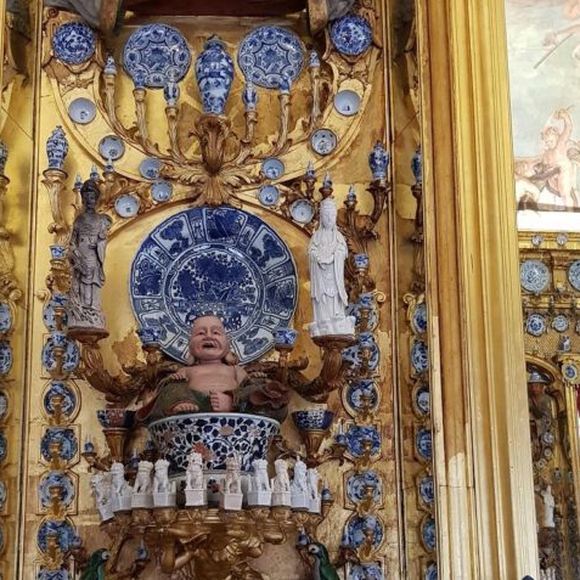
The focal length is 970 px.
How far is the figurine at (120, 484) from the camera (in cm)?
242.7
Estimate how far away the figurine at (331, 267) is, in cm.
250.4
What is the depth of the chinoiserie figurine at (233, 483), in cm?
241.6
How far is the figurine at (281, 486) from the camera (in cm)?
265.3
